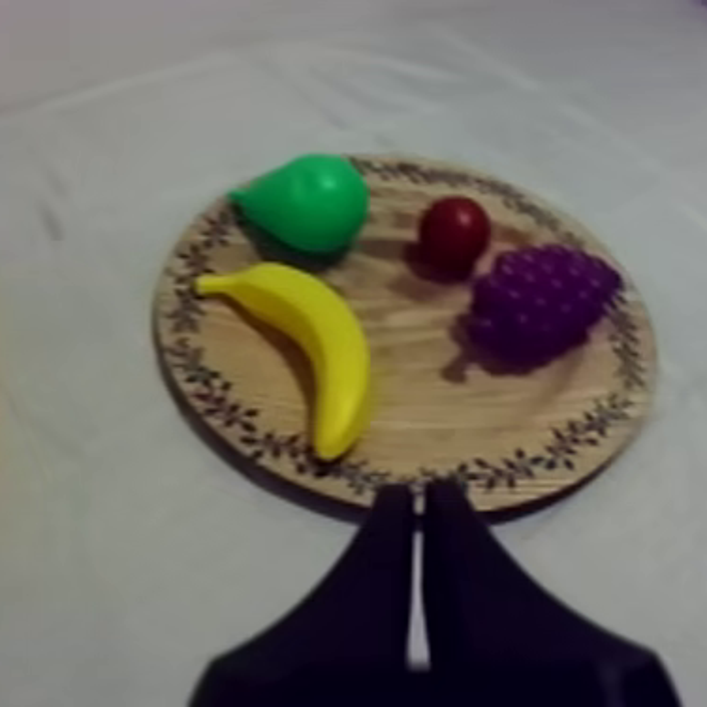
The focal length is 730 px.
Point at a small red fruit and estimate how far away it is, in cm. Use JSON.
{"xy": [455, 226], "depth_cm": 47.3}
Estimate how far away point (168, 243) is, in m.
0.483
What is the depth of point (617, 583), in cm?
35.5
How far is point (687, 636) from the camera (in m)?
0.337
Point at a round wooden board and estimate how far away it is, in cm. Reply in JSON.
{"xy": [516, 433], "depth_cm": 40.5}
